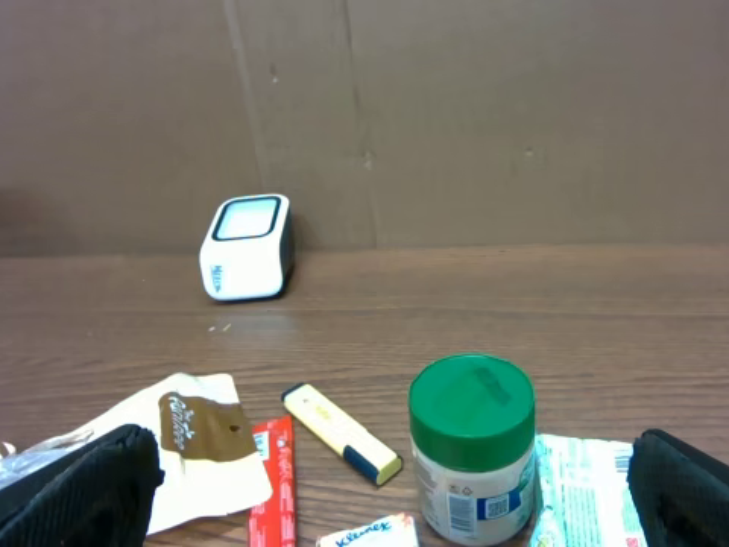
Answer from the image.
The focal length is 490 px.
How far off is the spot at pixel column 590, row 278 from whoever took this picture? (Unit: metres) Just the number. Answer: 0.504
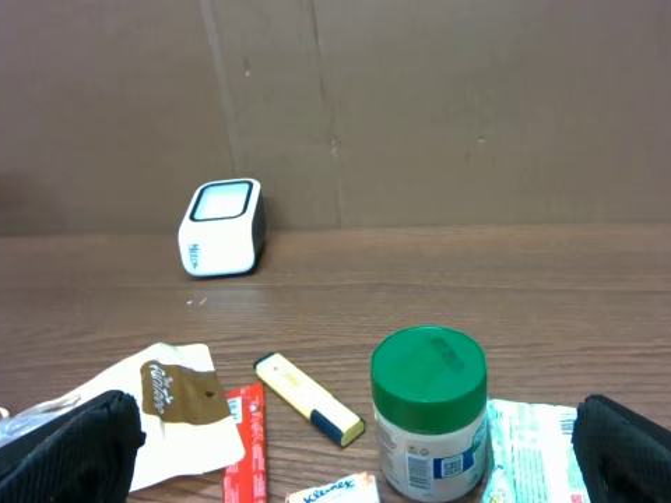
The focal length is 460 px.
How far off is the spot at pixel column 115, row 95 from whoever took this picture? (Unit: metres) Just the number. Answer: 0.658
